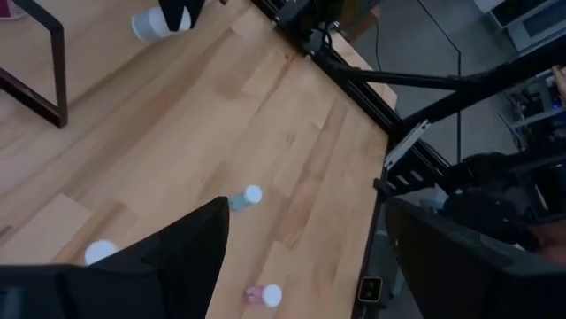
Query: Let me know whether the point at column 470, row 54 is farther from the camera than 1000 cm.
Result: no
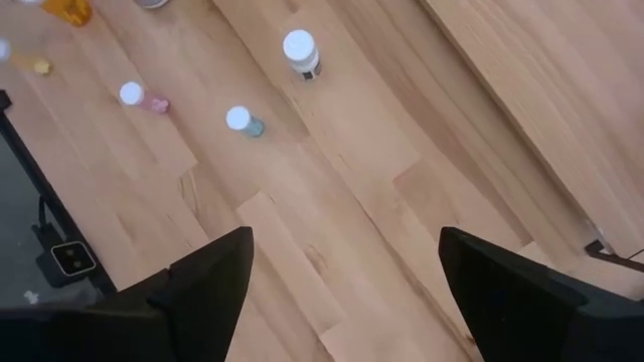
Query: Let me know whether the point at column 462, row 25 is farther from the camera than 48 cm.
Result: no
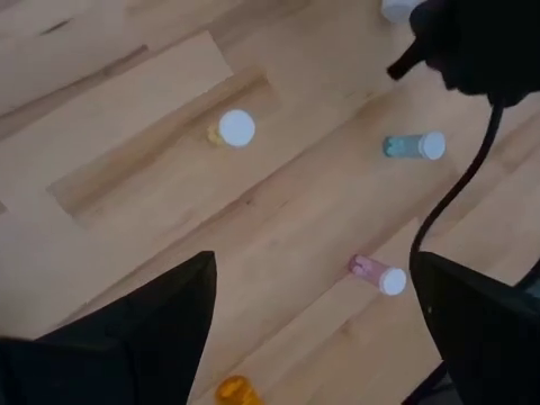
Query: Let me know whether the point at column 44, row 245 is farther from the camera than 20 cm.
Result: yes
